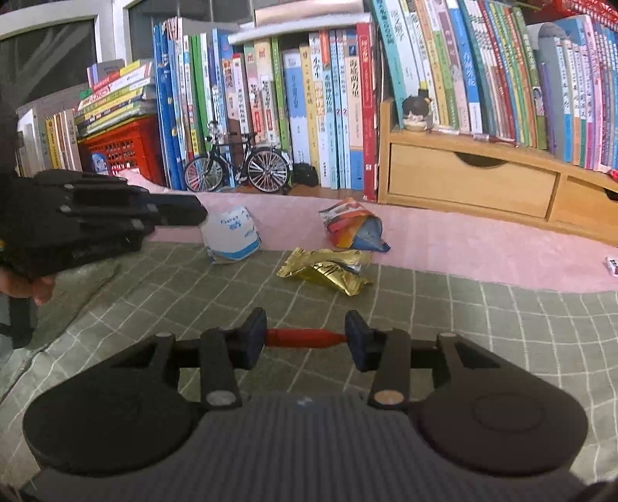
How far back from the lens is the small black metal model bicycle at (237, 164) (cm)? It's about 42.4 cm away.
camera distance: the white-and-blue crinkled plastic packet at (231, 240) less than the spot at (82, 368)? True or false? false
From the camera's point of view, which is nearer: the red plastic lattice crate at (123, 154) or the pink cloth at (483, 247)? I'd say the pink cloth.
